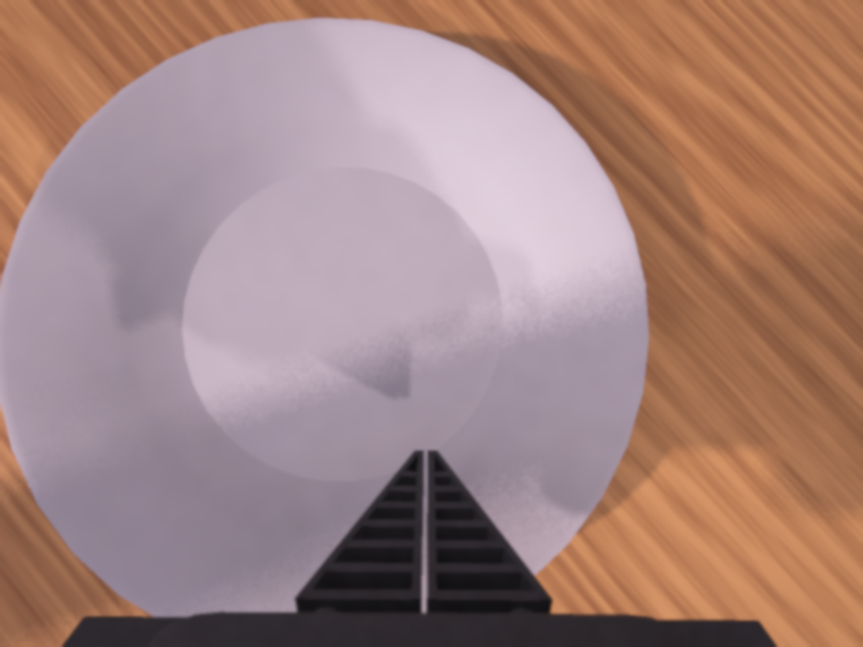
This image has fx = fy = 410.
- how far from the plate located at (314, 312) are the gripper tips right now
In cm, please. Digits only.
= 6.8
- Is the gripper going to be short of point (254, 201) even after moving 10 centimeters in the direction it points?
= Nope.
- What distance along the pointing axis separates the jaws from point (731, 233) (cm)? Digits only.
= 6.8
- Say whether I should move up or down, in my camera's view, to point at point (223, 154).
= up
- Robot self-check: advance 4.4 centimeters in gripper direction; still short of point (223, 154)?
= Yep.
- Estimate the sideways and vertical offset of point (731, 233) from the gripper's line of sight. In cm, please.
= right: 12.5 / up: 5.9
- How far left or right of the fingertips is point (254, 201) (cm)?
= left: 6.5
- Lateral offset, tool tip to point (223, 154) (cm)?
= left: 7.4
